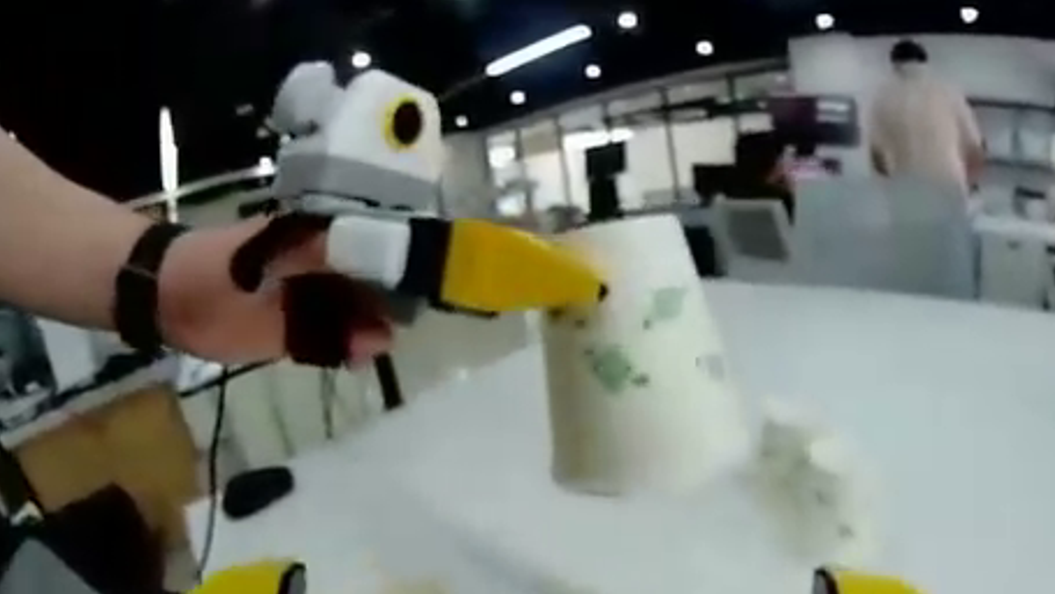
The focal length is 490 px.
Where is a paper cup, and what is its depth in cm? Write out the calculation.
Pixel: (645, 404)
Edges: (633, 222), (653, 488)
Apparent size = sqrt((653 - 633)^2 + (488 - 222)^2) = 267 px
Actual size ≈ 8.3 cm
Distance from the camera = focal length * actual size / apparent size = 490 * 8.3 / 267 = 15.2 cm
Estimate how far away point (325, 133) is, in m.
0.185
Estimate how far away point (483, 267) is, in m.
0.147
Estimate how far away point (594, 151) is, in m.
4.792
